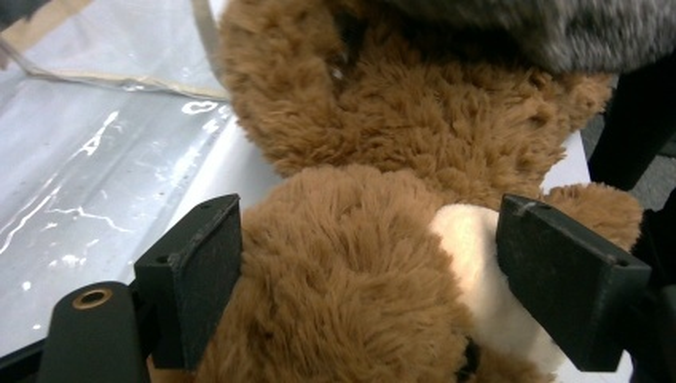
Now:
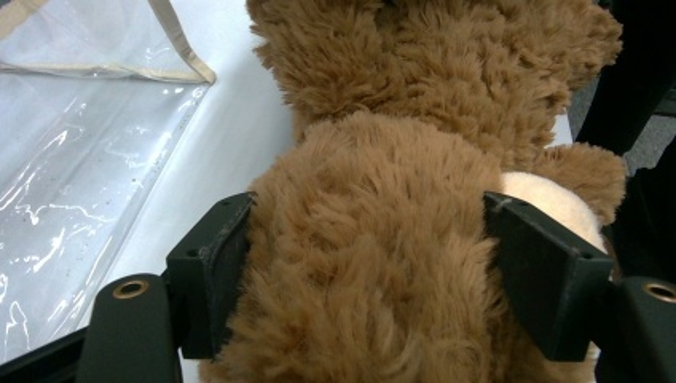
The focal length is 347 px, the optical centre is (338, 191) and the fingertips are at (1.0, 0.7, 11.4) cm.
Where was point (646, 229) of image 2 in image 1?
[658, 270]
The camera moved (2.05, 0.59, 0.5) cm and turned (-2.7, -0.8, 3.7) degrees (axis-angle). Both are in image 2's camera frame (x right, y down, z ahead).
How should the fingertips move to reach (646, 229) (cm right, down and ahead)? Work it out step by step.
Match in image 1: (658, 270)
Lens distortion: small
Without the rotation = (658, 270) rotated by (2.7, 0.8, -3.7) degrees = (668, 233)
Shift in x = 668 - 646 = 22 px
Pixels from centre = 668 - 338 = 330 px
Depth = (focal length * move right - pixels from centre * move ahead) / shift = (347 * 2.05 - 330 * 0.5) / 22 = (711.35 - 165) / 22 = 546.35 / 22 = 24.8 cm
Right of the camera ~ 22.3 cm
Down from the camera ~ 2.7 cm
Offset = (right, down, depth) - fingertips = (22.3, 2.7, 24.8) - (1.0, 0.7, 11.4) = (21.3, 2.0, 13.4) cm
If I closed now, would that point be between the fingertips? no
